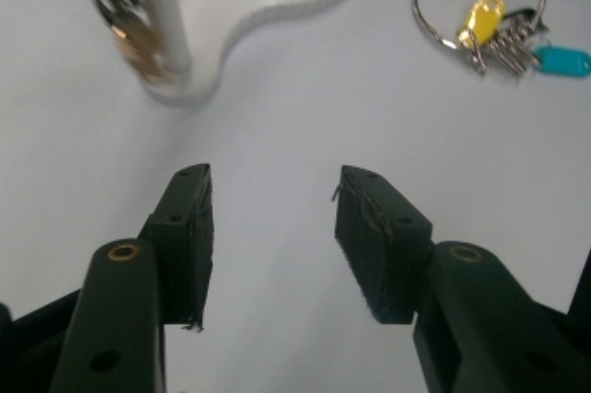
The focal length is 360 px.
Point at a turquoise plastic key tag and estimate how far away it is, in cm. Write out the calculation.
Position in the image: (565, 61)
Opposite edges: (562, 76), (565, 46)
Size in pixels = sqrt((565 - 562)^2 + (76 - 46)^2) = 30 px
Real size: about 2.4 cm
Distance from the camera = focal length * real size / size in pixels = 360 * 2.4 / 30 = 28.8 cm
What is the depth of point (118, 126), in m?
0.25
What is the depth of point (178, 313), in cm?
8.2
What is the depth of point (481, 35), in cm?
26.8
